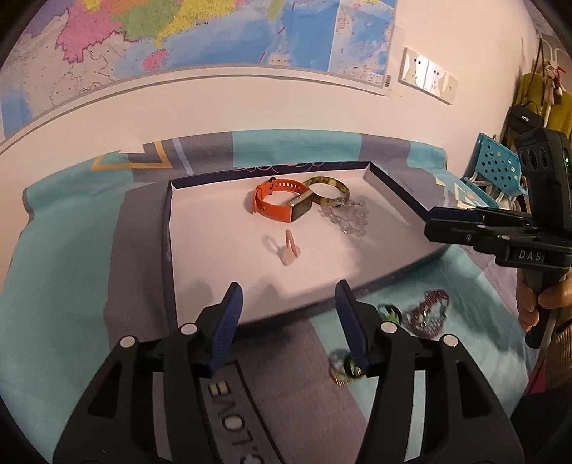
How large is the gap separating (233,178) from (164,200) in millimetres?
91

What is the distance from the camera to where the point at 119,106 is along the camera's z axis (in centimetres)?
21.3

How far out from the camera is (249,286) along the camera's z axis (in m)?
0.176

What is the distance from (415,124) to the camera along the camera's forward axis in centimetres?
44.2

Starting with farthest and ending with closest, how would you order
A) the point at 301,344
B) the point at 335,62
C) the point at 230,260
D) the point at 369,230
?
the point at 335,62 → the point at 369,230 → the point at 230,260 → the point at 301,344

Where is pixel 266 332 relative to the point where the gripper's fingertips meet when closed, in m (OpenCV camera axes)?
(-0.015, 0.039, 0.017)

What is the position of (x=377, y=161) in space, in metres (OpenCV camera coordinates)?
(0.199, -0.153, 0.442)

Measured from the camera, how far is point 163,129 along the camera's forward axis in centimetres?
27.3

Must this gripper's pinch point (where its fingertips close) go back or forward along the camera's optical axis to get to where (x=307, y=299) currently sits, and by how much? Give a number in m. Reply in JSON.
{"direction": "forward", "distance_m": 0.043}

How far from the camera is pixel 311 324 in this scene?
0.159m

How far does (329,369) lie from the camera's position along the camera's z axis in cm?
13.4

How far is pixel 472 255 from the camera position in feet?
0.782

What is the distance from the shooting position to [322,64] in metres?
0.287

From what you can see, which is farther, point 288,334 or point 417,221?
point 417,221

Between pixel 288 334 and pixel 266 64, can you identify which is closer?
pixel 288 334

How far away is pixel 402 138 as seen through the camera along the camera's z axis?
0.456 m

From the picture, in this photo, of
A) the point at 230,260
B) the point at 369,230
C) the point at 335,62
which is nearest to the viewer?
the point at 230,260

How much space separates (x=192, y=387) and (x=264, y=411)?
9.4 centimetres

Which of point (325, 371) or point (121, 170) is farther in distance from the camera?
point (121, 170)

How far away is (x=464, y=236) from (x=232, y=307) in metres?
0.169

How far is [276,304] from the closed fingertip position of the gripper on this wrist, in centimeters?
4.5

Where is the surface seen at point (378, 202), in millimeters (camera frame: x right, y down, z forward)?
(129, -40, 295)

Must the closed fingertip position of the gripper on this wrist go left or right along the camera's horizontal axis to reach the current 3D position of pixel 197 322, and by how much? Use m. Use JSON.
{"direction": "left", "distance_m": 0.037}

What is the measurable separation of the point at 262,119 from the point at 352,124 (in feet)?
0.603

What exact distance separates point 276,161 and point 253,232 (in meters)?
0.185

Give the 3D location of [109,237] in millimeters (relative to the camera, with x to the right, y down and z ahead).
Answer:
(-201, 7, 188)
